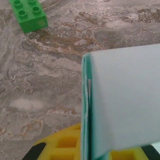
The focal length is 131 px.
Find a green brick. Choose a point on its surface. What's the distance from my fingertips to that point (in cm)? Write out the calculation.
Where the fingertips would meet: at (91, 129), depth ≈ 9.3 cm
Green brick: at (28, 13), depth ≈ 15.1 cm
Forward = object depth - fingertip depth = 15.1 - 9.3 = 5.8 cm
Right of the fingertips ≈ -7.3 cm
Down from the fingertips ≈ -11.3 cm
Distance = √(forward² + right² + down²) = √(5.8² + (-7.3)² + (-11.3)²) = 14.6 cm
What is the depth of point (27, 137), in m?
0.13
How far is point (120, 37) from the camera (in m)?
0.18
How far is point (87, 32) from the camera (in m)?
0.18
